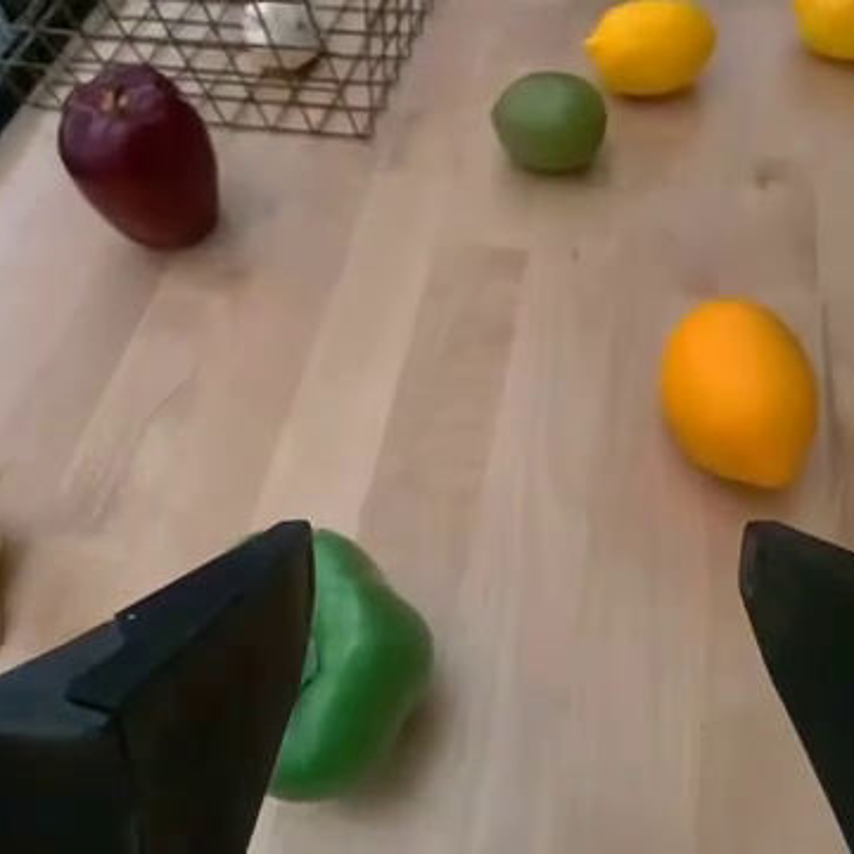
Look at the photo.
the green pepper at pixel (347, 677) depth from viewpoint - 21.4 cm
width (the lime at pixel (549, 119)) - 5.7 cm
